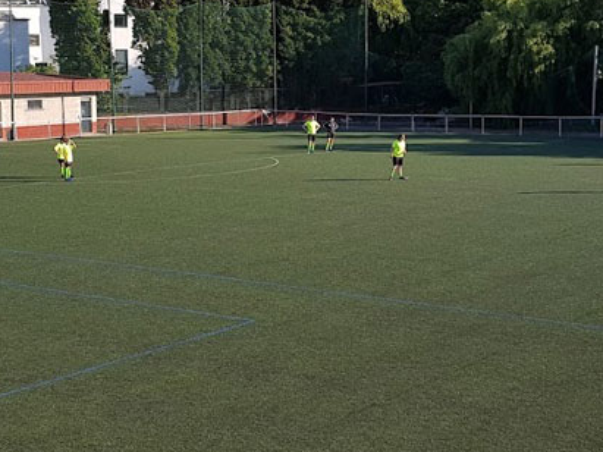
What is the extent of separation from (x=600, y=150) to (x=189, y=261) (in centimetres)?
3071

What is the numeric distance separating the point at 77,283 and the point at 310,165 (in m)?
21.9

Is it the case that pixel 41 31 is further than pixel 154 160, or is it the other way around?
pixel 41 31

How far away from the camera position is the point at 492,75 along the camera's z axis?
6149cm

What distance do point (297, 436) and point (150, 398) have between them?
1.97 m

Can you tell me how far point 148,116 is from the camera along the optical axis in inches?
2429

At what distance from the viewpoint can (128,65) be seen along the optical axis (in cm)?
7685

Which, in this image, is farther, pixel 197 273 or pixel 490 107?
pixel 490 107

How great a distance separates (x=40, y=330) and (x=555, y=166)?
27058 millimetres

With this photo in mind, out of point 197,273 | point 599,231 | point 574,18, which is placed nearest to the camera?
point 197,273

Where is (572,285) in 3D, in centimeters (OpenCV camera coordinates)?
(421, 91, 1760)

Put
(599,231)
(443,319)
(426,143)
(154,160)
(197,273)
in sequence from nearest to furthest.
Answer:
(443,319), (197,273), (599,231), (154,160), (426,143)

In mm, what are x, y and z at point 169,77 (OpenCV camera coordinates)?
(-7931, -8927, 65245)

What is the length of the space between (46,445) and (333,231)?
44.4ft

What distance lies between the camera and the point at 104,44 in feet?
212

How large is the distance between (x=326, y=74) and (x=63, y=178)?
38.6 metres

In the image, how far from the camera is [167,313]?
15674 mm

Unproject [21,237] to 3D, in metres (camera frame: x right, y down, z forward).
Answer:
(-5.79, 0.23, 22.46)

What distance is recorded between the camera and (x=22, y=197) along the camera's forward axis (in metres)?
29.5

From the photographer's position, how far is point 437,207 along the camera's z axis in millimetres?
27006

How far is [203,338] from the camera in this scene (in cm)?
1430

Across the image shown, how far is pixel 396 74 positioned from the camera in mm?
72272

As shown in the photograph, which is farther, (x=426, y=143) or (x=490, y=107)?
(x=490, y=107)
